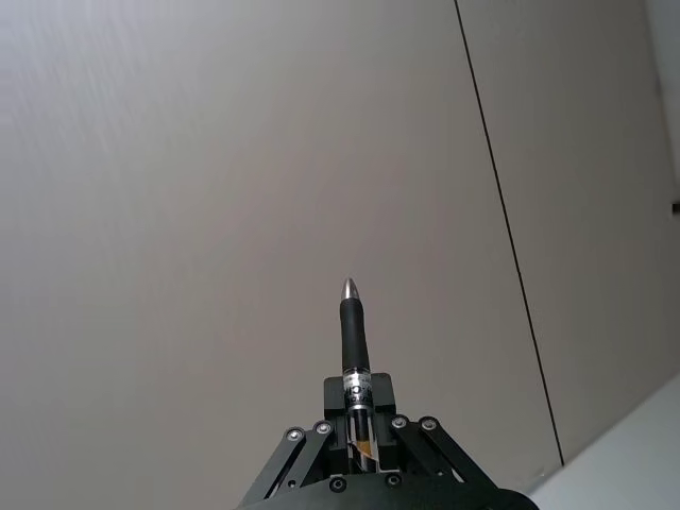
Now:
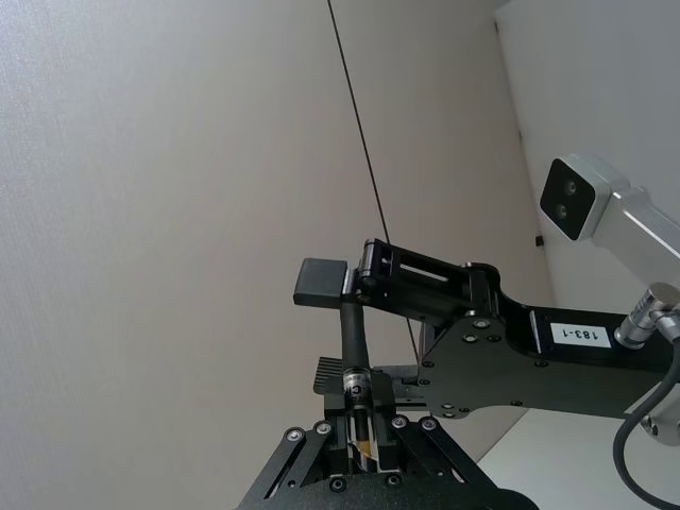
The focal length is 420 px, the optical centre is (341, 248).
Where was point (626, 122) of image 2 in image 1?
out of view
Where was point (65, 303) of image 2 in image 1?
[215, 264]
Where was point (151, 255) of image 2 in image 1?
[283, 222]
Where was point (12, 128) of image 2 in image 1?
[170, 110]
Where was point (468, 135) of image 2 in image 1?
[595, 90]
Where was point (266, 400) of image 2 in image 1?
[384, 359]
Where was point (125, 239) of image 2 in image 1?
[261, 207]
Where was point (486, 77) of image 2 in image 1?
[620, 19]
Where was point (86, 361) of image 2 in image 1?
[233, 316]
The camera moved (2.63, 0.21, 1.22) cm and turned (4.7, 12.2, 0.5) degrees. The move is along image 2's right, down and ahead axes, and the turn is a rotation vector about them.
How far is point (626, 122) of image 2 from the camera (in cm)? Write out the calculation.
Same point in image 1: out of view, so can't triangulate
Depth by eye ≈ 64.1 cm
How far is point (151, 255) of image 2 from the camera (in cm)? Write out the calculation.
Same point in image 1: (283, 222)
Lens distortion: small
Corrected for the turn = (283, 222) rotated by (-4.7, -12.2, -0.5) degrees = (188, 257)
Shift in x = 188 - 151 = 37 px
Pixels from centre = 188 - 341 = -153 px
Depth = (focal length × move right - pixels from centre × move ahead) / shift = (420 × 2.63 - (-153) × 1.22) / 37 = (1104.6 - (-186.66)) / 37 = 1291.26 / 37 = 34.9 cm
